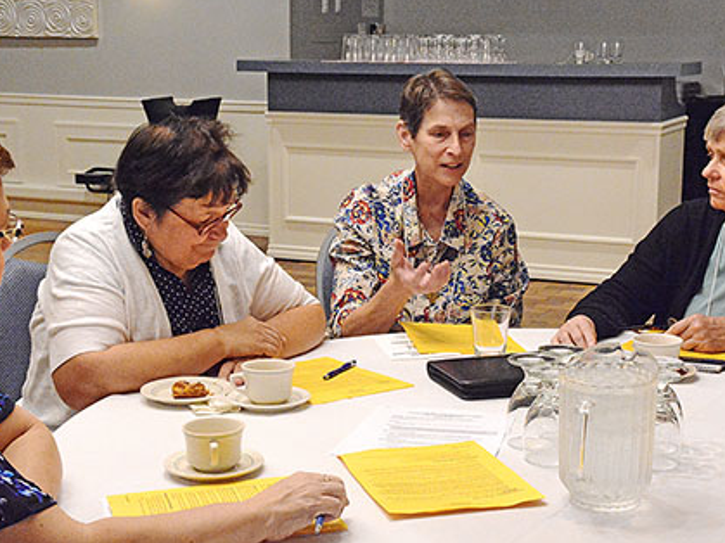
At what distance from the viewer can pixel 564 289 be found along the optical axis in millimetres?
6240

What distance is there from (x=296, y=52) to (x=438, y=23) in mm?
2073

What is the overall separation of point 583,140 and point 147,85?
3.54m

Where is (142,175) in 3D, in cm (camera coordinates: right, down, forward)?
(-44, -19, 217)

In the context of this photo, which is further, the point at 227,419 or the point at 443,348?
the point at 443,348

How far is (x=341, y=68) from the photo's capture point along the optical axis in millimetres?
6604

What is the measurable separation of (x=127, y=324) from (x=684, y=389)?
1086 mm

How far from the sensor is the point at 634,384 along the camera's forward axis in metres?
1.41

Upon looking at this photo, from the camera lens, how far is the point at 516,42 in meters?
9.31

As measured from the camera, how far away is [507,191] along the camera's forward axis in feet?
21.2

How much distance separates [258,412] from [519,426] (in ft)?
1.47

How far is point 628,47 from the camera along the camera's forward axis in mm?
8935

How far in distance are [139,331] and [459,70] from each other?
182 inches

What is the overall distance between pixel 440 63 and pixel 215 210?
486 cm

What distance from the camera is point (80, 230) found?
7.22 feet

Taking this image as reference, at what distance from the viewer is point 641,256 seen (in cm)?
276

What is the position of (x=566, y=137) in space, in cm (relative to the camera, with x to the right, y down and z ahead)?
(117, -77, 621)

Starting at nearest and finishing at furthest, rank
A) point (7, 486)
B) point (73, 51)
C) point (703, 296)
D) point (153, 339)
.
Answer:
point (7, 486) → point (153, 339) → point (703, 296) → point (73, 51)

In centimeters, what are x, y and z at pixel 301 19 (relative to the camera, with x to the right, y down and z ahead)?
(-44, -182, 787)

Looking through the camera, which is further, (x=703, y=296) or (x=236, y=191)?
(x=703, y=296)

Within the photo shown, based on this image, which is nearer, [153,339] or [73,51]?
[153,339]

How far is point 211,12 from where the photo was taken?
7851 millimetres

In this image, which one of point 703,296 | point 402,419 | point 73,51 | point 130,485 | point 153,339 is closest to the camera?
point 130,485
